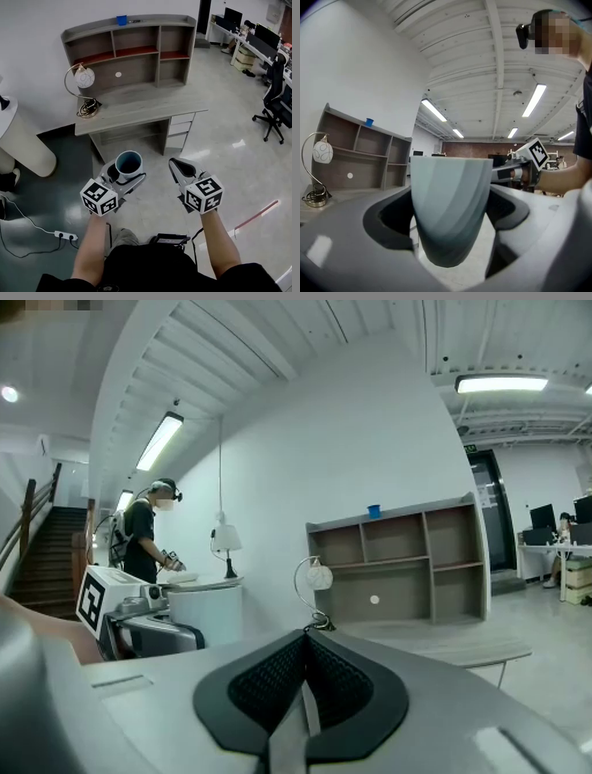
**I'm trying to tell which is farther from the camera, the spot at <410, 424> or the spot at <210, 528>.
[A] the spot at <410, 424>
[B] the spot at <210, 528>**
B

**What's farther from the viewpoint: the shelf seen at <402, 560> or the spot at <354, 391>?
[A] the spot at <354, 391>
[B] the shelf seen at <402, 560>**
A

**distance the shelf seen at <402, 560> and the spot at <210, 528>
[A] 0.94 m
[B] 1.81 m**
B

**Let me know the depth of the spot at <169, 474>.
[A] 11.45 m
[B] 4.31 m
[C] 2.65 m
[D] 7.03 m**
C

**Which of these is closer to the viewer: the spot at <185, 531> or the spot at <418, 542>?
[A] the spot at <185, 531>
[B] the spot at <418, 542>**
B

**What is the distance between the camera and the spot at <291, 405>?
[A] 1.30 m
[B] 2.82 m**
A

